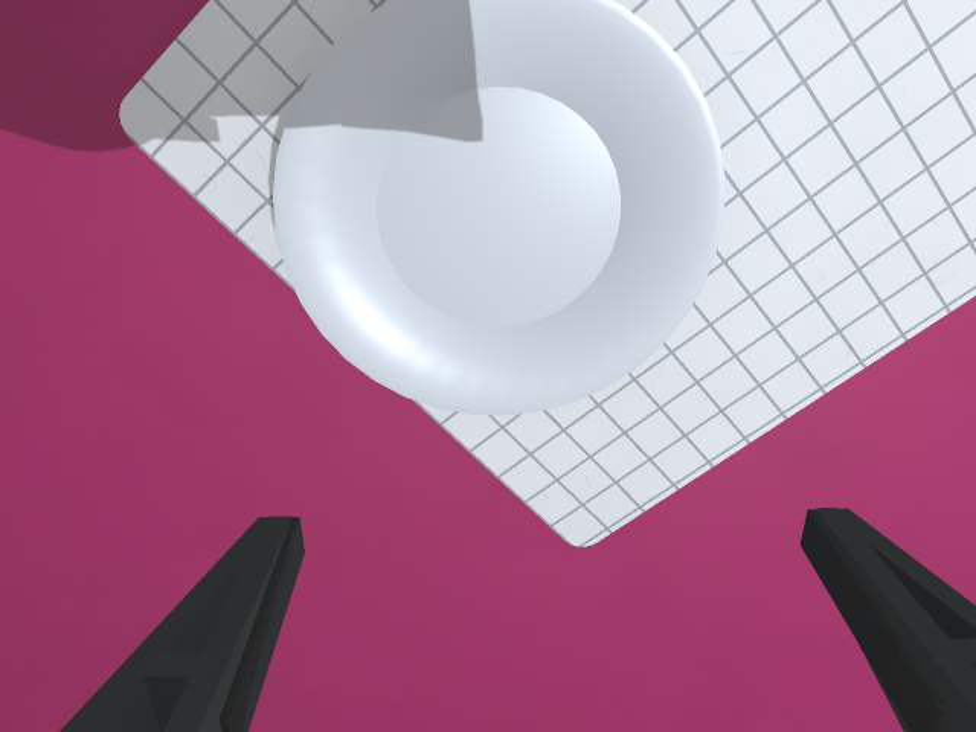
Question: How far to go forward till I'm level with the plate at <499, 199>, in inches? Answer in a sentence.
Answer: Projected onto the approach axis, the distance from the fingertips to the plate at <499, 199> comes to 7.7 inches.

Question: How far to go forward till I'm level with the spot at pixel <589, 324>, in inches? Answer in a sentence.
Answer: Counting only the direction the gripper points, the spot at pixel <589, 324> is ahead of the jaw tips by 7.6 inches.

Question: Determine the left-right offset of the spot at pixel <182, 462> from the fingertips. Give it in inches. Answer in a sentence.
Answer: The TCP must translate sideways to align with the spot at pixel <182, 462>, by 5.9 inches left.

Question: Tell me if the spot at pixel <589, 324> is further right than the fingers.
Answer: yep

Question: Relative to my fingertips, how far to the side is the spot at pixel <385, 455>, in inches? Answer in a sentence.
Answer: Seen from the wrist camera, the spot at pixel <385, 455> is offset from the fingertips by 2.2 inches left.

Question: If the hand keeps moving straight where it points, how far until the fingertips are level with the spot at pixel <182, 462>, in inches? Answer in a sentence.
Answer: Along the tool axis, the spot at pixel <182, 462> sits beyond the tool tip by 8.0 inches.

